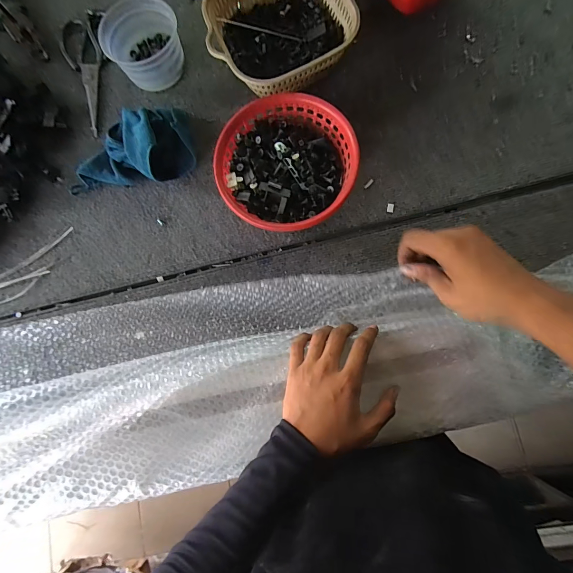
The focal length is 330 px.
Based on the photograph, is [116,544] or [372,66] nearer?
[372,66]

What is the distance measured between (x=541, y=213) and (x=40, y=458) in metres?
0.752

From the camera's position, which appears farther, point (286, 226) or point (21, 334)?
point (21, 334)

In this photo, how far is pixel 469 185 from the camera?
491mm

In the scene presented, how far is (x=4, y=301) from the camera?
1.710 ft

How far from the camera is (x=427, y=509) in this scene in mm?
273

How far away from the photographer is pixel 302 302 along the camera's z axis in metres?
0.468

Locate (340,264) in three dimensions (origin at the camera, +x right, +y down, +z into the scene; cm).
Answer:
(8.1, -3.3, 49.6)

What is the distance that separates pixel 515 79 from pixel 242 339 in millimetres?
566

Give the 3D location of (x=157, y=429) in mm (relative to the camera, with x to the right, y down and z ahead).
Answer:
(-165, 183, 426)

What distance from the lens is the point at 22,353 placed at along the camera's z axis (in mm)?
496

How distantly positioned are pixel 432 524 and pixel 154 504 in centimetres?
152.6

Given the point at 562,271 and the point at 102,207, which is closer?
the point at 562,271

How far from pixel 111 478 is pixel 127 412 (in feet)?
0.271

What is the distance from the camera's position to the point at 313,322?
0.478 meters

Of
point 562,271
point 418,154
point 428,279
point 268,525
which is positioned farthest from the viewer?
point 418,154

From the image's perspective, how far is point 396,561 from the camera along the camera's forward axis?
229 mm

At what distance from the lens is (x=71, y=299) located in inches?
20.10

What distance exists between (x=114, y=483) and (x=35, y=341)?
9.63 inches

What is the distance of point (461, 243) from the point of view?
1.097ft

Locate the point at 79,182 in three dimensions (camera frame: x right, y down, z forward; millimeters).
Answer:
(-335, -168, 538)

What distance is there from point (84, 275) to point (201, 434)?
0.306 m

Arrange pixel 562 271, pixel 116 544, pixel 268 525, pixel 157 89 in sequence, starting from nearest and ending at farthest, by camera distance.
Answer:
pixel 268 525 < pixel 562 271 < pixel 157 89 < pixel 116 544
